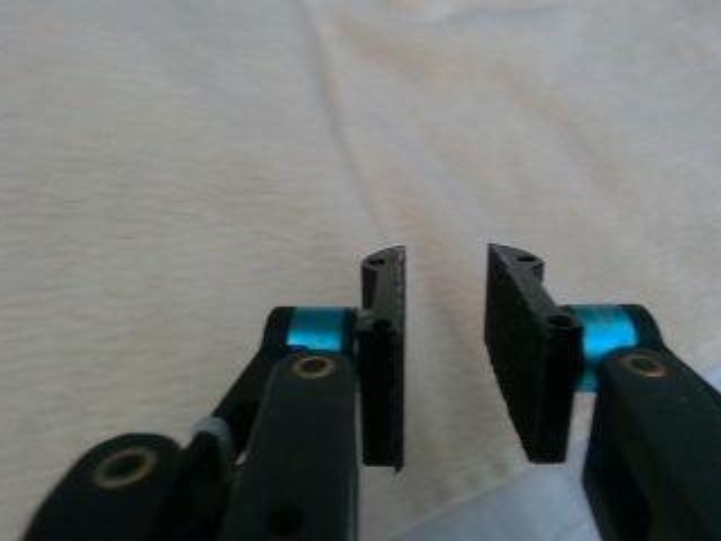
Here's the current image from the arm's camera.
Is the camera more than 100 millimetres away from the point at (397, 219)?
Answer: yes
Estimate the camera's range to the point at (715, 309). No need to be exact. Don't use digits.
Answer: one hundred thirty-five millimetres
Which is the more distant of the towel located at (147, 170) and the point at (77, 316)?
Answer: the towel located at (147, 170)
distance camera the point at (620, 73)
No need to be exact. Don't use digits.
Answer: one hundred eighty-five millimetres
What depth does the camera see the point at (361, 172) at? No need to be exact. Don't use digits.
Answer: one hundred seventy-seven millimetres
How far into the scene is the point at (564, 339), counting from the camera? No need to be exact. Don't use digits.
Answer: seventy-three millimetres
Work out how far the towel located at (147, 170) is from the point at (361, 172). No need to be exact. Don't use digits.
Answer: eighty-three millimetres
